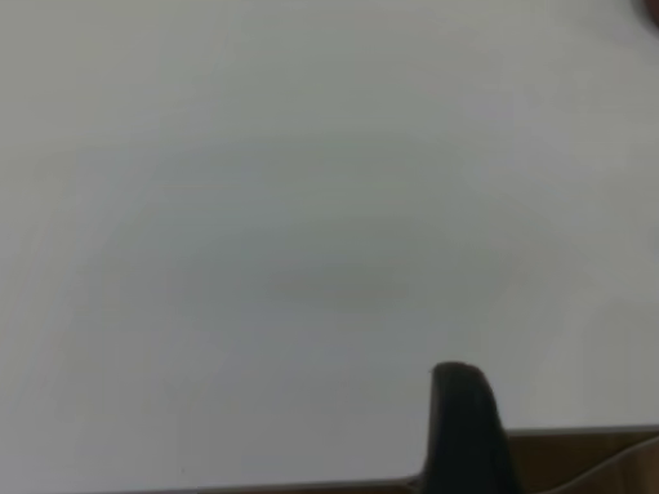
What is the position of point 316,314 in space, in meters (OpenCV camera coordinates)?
(-0.008, 0.042, 0.489)

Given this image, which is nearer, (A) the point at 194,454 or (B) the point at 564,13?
(A) the point at 194,454

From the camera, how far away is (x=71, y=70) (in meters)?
0.559

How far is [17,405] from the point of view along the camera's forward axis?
0.466 m

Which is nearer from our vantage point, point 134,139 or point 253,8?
point 134,139

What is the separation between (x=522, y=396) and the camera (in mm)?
468

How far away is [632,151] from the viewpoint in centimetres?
53.5

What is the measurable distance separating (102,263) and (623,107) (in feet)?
1.201

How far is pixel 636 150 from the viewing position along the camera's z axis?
1.756 feet

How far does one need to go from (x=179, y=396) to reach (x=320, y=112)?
21.4cm

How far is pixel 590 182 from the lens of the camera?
0.526 meters

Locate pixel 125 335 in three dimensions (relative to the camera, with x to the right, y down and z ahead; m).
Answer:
(-0.124, 0.054, 0.483)

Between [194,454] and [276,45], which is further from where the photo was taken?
[276,45]

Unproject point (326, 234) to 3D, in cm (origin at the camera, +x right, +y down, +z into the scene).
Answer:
(-0.2, -0.8, 51.0)

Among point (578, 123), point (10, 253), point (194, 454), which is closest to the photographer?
point (194, 454)

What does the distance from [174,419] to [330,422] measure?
3.57 inches

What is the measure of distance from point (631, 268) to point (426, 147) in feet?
0.501

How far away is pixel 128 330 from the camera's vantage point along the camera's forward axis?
1.589 ft

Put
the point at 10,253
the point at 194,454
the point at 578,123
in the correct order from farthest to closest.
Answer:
the point at 578,123
the point at 10,253
the point at 194,454

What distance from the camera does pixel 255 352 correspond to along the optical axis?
0.479 meters

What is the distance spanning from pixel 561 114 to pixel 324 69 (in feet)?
0.552

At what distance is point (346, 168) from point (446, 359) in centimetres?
14.4

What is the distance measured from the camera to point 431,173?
528 mm
